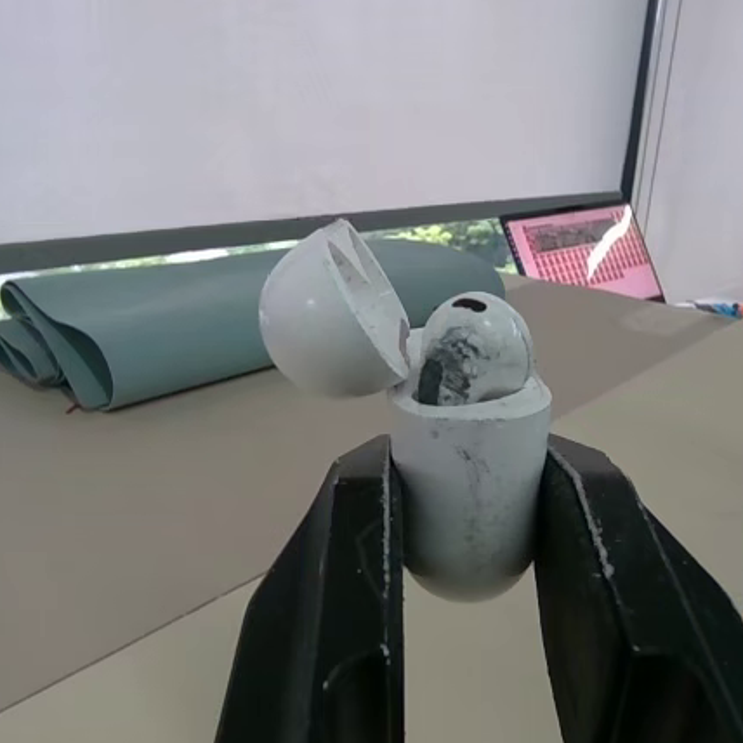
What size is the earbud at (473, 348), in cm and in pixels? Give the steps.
Actual size ≈ 1.3 cm
Endpoints: (422, 348), (532, 348)
Size in pixels = 532 - 422 = 110 px
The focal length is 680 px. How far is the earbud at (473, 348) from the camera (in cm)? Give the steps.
Depth = focal length * actual size / size in pixels = 680 * 1.3 / 110 = 8.0 cm
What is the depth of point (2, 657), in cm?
21.2
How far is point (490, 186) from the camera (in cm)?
108.9
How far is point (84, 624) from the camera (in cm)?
22.8
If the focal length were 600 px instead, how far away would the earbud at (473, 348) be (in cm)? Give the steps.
Depth = focal length * actual size / size in pixels = 600 * 1.3 / 110 = 7.1 cm
